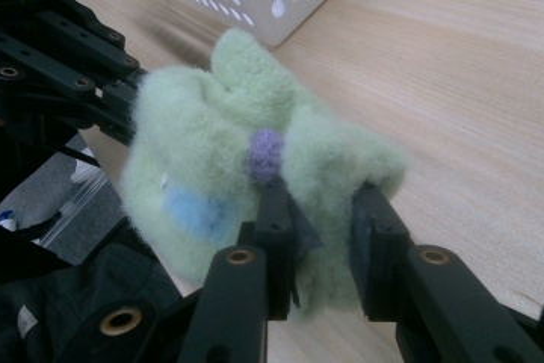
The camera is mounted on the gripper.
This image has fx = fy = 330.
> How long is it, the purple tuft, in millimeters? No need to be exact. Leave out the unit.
16
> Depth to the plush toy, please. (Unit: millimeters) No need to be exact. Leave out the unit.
96
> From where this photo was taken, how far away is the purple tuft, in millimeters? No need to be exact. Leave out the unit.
92
